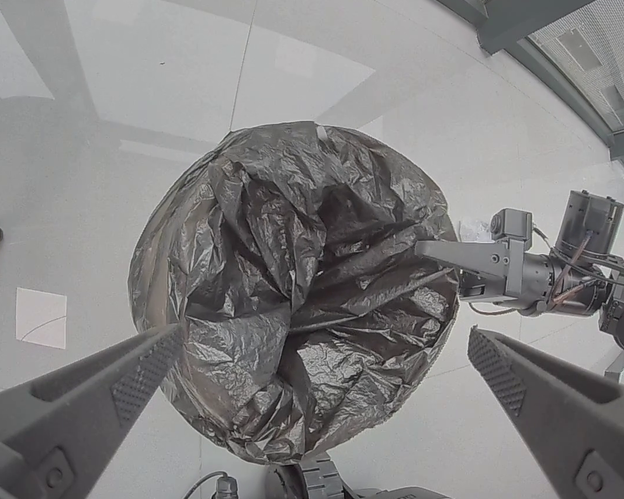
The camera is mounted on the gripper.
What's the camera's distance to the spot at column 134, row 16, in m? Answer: approximately 0.306 meters
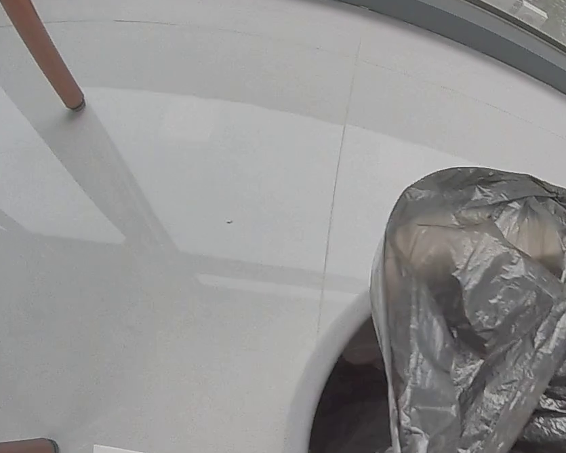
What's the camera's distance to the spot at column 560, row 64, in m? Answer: approximately 0.516 meters
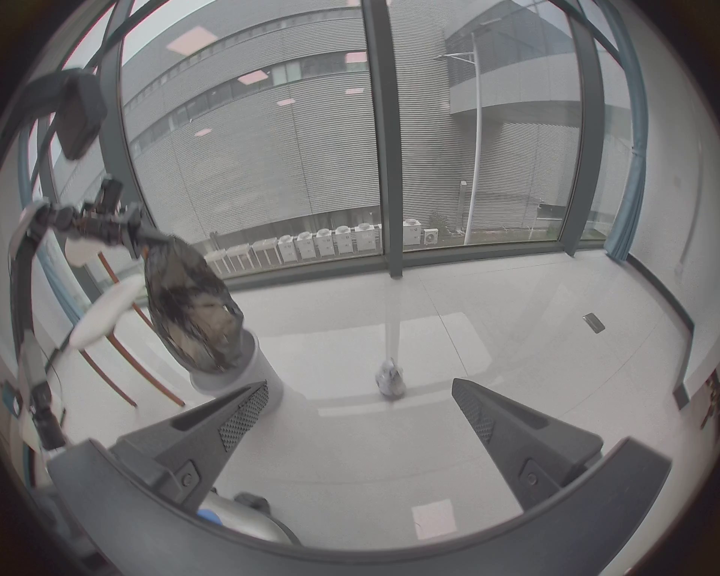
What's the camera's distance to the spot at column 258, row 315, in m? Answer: approximately 0.880 meters
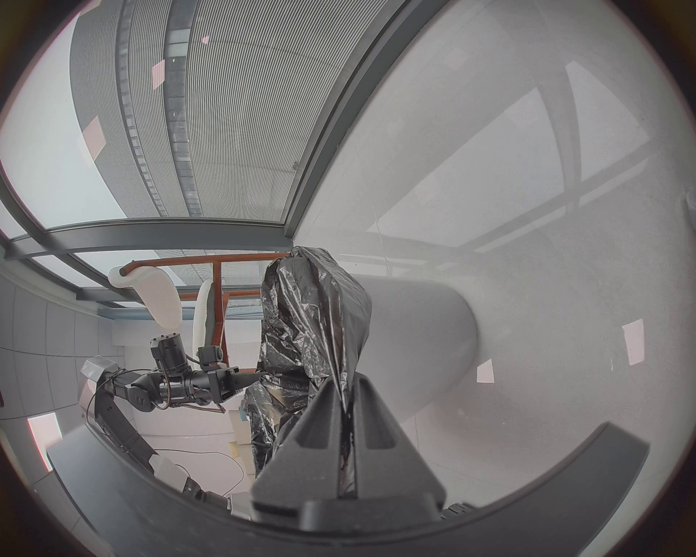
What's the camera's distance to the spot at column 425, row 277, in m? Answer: approximately 0.301 meters
